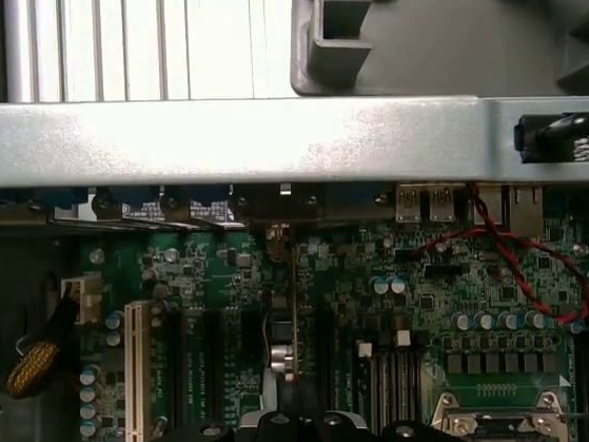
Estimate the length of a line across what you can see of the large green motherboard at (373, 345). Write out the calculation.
Actual span ≈ 27.6 cm
Edges: (81, 332), (573, 354)
Span in the image = √((573 - 81)² + (354 - 332)²) = 492 px
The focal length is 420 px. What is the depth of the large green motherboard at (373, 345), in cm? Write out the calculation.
Distance from the camera = focal length · actual span / span in the image = 420 · 27.6 / 492 = 23.6 cm
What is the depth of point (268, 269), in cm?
23.2
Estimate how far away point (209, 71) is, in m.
0.252
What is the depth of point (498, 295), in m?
0.231
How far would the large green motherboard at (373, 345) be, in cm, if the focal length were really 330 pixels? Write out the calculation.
Distance from the camera = focal length · actual span / span in the image = 330 · 27.6 / 492 = 18.5 cm
